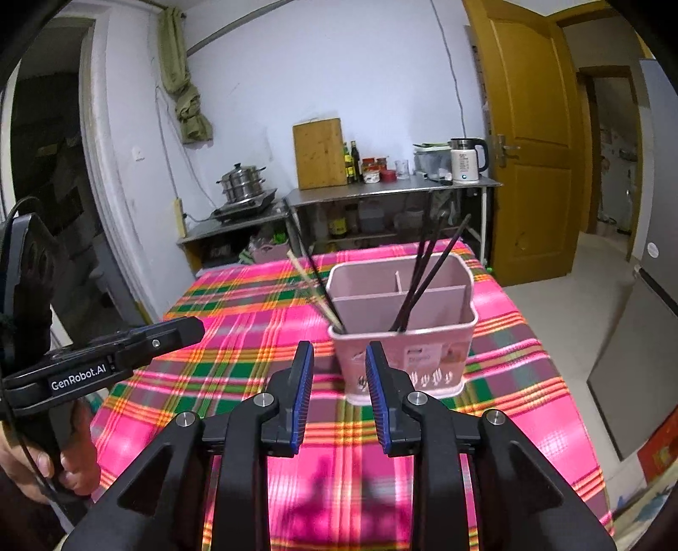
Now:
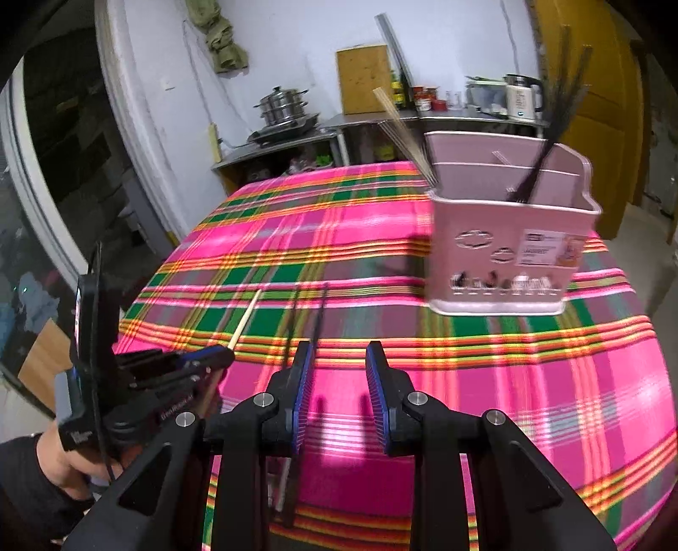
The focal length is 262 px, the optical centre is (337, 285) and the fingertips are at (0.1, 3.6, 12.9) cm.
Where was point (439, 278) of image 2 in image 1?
[349, 381]
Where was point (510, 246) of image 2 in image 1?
[397, 359]
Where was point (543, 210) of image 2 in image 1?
[416, 334]
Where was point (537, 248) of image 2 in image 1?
[420, 357]
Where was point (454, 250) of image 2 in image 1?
[353, 365]
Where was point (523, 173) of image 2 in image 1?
[401, 305]
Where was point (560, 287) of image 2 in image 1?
[452, 376]
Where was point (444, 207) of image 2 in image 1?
[339, 341]
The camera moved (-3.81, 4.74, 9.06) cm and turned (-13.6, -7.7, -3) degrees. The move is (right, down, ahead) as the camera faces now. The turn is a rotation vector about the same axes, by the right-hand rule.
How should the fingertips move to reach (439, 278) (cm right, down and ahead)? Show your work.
Same point in image 1: (349, 381)
Lens distortion: too large to triangulate
Depth by eye ≈ 21.0 cm
Right of the camera ≈ 8.7 cm
Down from the camera ≈ -0.6 cm
From the fingertips = (right, down, depth) - fingertips = (8.7, -0.6, 21.0) - (0.1, 3.6, 12.9) = (8.6, -4.2, 8.1) cm
Between the fingers? no
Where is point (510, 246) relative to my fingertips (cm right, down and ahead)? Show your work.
Same point in image 1: (397, 359)
Lens distortion: too large to triangulate
Depth by eye ≈ 16.3 cm
Right of the camera ≈ 13.0 cm
Down from the camera ≈ -2.9 cm
From the fingertips = (right, down, depth) - fingertips = (13.0, -2.9, 16.3) - (0.1, 3.6, 12.9) = (12.9, -6.5, 3.4) cm
Between the fingers? no
